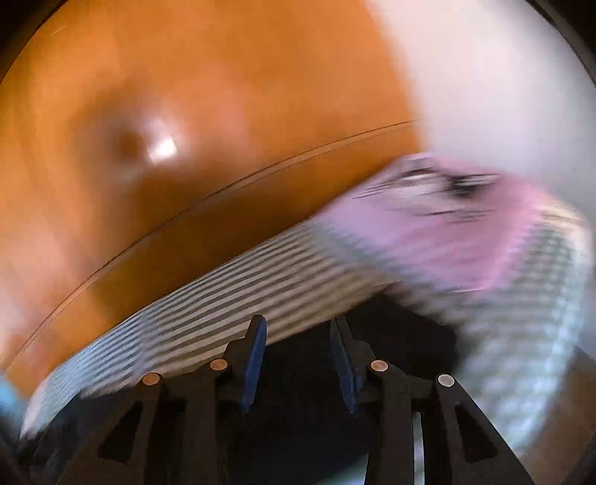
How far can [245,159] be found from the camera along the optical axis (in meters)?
0.478

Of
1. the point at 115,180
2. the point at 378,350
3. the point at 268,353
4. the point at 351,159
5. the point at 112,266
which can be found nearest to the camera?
the point at 378,350

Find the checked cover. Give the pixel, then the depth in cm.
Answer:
(242, 291), 36.8 cm

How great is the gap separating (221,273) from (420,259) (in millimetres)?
365

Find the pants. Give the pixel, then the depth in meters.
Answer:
[410,328], 0.206 meters

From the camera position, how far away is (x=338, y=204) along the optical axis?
17.54 inches

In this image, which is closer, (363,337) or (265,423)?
(265,423)

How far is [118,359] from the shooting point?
0.297m

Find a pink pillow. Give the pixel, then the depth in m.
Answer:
(466,239), 0.223 m

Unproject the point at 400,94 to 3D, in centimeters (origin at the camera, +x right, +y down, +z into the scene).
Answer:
(33.0, -51.8, 54.3)

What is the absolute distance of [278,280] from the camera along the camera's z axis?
36.3 centimetres

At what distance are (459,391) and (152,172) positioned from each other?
564 millimetres

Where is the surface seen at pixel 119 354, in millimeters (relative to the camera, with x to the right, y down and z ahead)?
(-333, 182, 307)

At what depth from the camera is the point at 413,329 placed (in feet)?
0.671

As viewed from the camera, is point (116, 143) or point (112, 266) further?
point (112, 266)

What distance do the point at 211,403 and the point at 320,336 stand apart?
195 mm

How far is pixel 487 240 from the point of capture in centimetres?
20.2

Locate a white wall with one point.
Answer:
[484,75]

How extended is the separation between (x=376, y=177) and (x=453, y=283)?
330 millimetres

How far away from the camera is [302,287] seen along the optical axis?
327mm

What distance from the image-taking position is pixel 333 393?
0.572 feet
